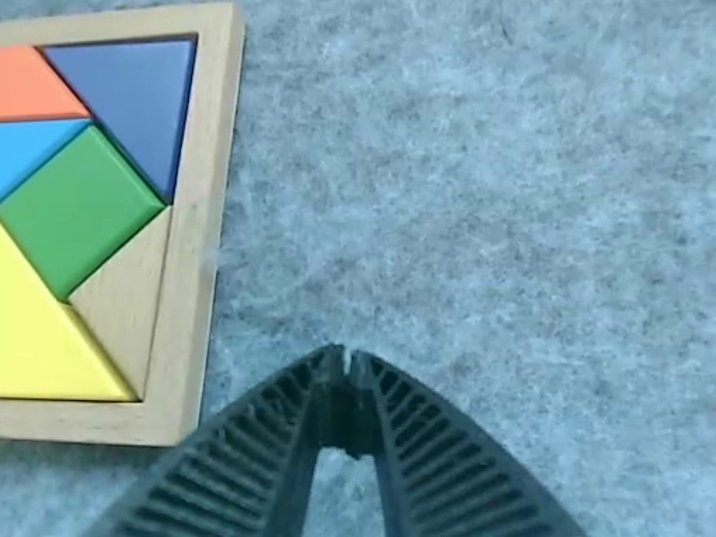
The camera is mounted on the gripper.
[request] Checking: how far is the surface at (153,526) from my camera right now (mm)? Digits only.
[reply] 85
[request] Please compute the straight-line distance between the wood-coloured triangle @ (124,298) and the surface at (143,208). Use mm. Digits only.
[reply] 23
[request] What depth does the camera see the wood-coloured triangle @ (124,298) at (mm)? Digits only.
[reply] 161
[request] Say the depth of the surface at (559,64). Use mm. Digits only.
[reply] 160
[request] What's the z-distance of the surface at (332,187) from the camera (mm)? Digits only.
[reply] 164
